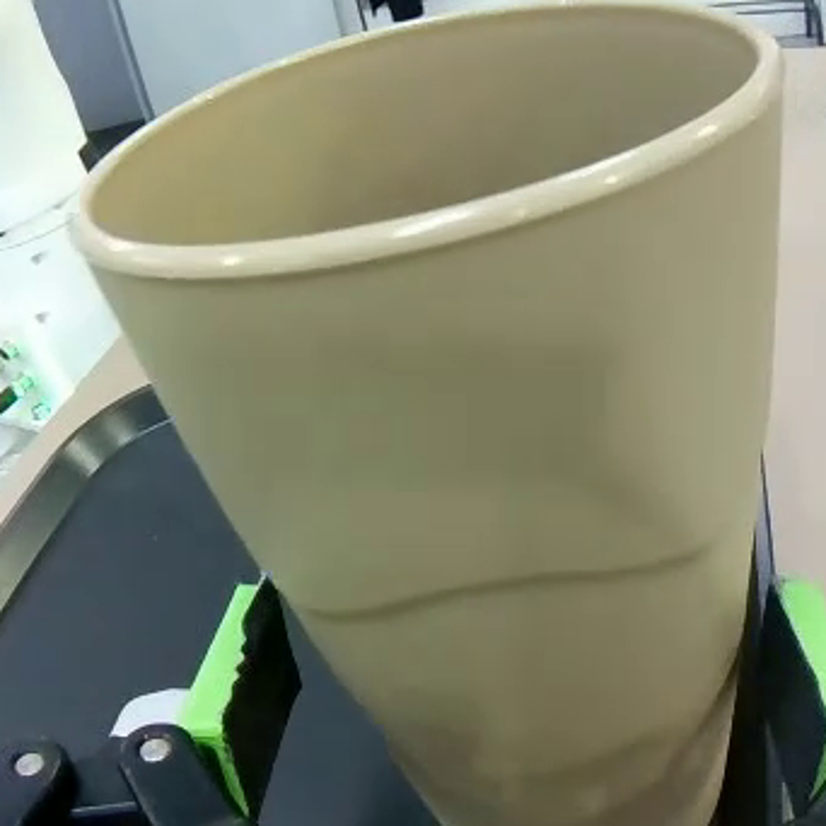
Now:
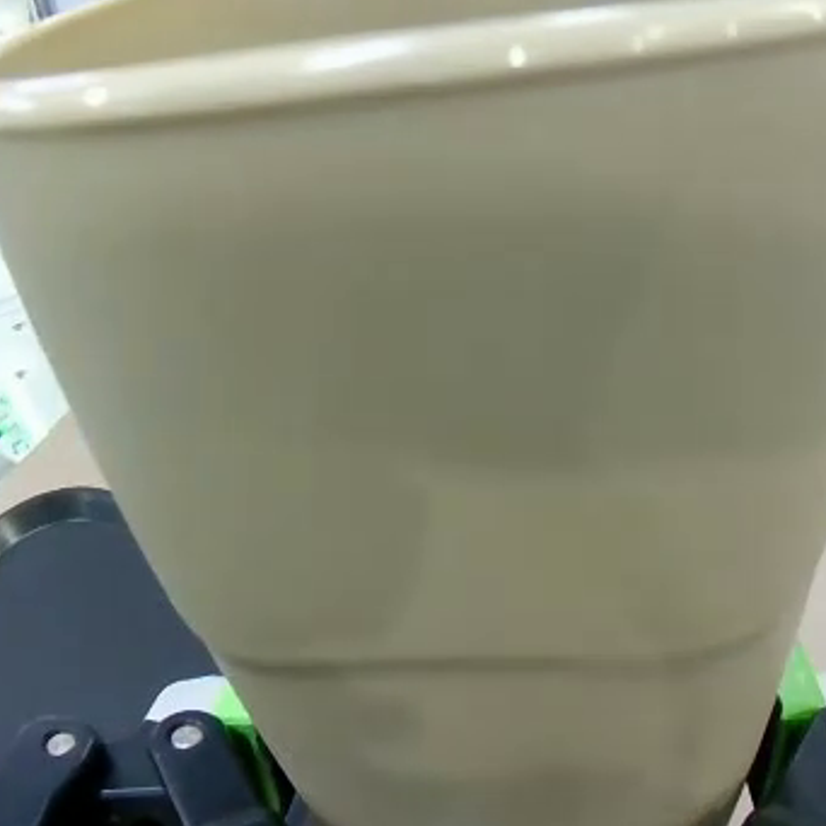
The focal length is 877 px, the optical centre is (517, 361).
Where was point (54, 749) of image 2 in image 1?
on the gripper
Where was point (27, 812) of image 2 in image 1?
on the gripper
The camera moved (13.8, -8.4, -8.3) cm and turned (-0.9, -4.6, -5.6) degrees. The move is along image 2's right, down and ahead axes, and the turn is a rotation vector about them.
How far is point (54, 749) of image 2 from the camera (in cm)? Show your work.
Same point in image 1: it moves with the camera, so can't triangulate
Depth ≈ 8.6 cm
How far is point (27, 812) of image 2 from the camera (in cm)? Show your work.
Same point in image 1: it moves with the camera, so can't triangulate
Depth ≈ 7.5 cm
